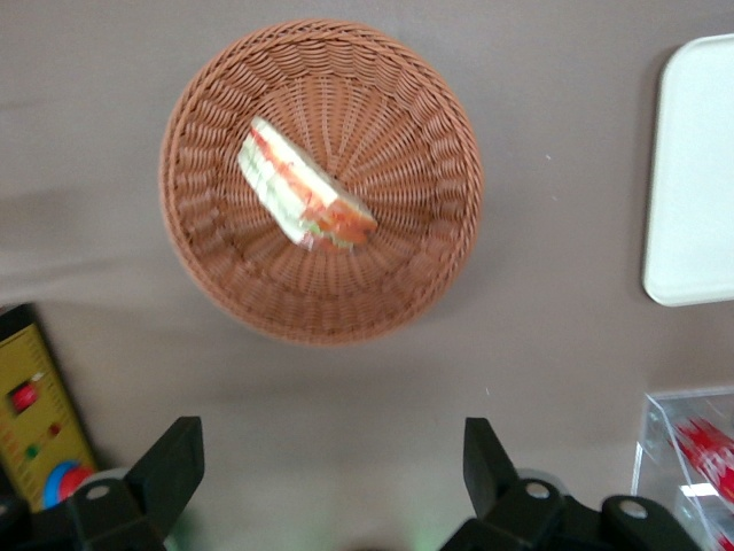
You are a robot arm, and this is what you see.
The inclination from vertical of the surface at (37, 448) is 2°.
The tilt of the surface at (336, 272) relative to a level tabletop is 3°.
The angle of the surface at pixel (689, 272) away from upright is 90°.
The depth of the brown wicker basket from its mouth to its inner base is 5 centimeters.
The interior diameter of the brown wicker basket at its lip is 27 centimeters.
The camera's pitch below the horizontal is 72°.
